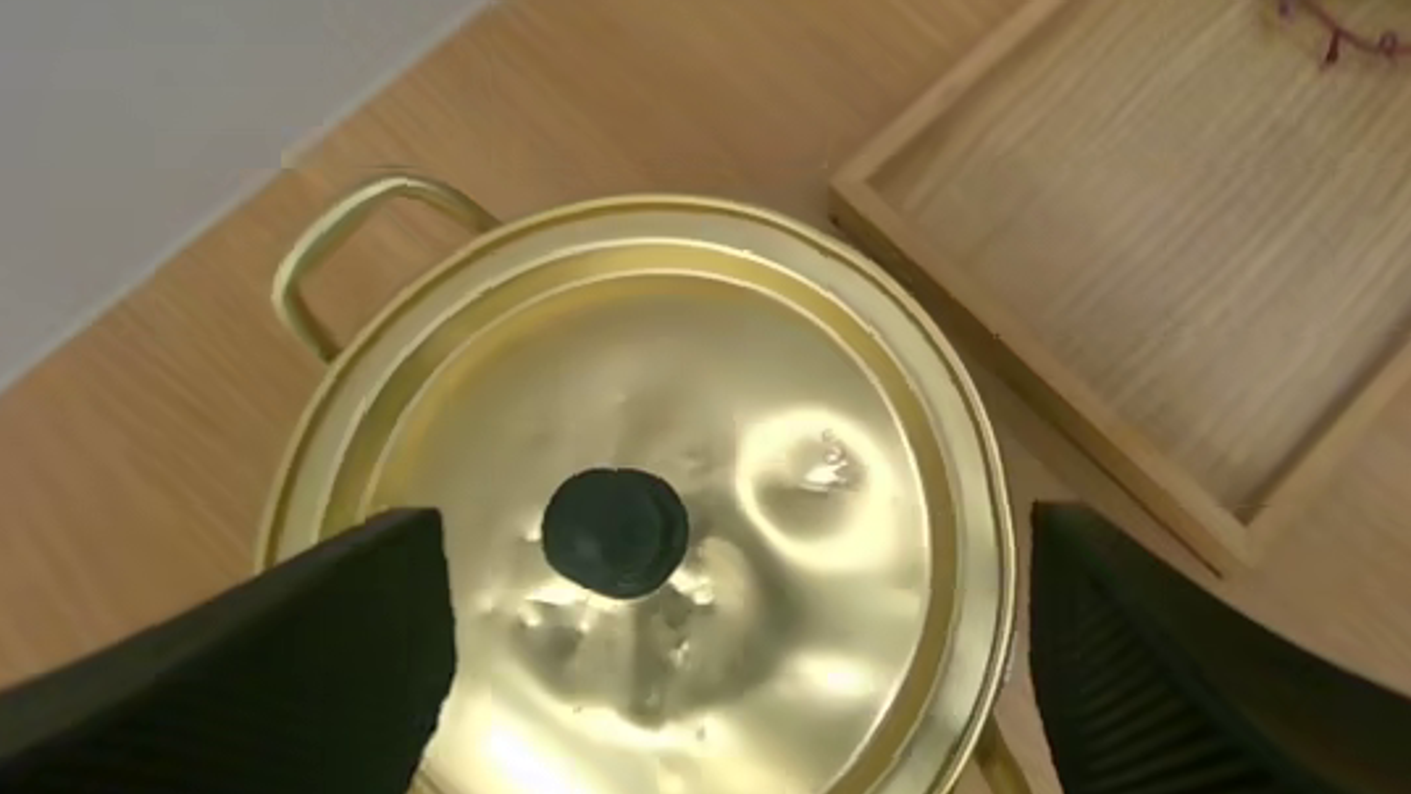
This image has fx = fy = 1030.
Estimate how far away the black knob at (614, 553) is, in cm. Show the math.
Physical size ≈ 2.7 cm
Edge pixels: (614, 469), (614, 600)
Size in pixels = 600 − 469 = 131 px
Distance from the camera = focal length × physical size / size in pixels = 1030 × 2.7 / 131 = 21.2 cm
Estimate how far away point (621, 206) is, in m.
0.253
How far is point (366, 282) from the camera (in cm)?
33.0
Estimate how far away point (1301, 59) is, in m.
0.331
